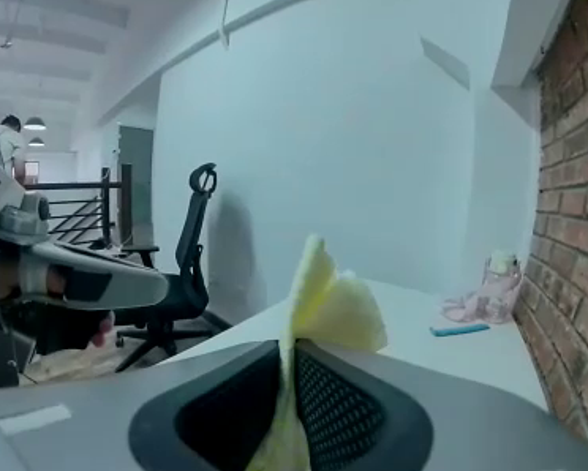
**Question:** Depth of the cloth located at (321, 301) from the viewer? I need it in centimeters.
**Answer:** That's 12 cm.

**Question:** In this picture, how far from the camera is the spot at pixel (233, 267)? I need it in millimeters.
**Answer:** About 1478 mm.

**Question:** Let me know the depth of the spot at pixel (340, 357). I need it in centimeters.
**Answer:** I'd say 9 cm.

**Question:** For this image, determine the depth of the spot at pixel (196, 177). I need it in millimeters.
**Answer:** Roughly 1152 mm from the viewpoint.

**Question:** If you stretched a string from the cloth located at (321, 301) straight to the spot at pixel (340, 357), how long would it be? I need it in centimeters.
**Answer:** Close to 3 cm.

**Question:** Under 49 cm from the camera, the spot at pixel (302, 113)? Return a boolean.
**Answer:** False

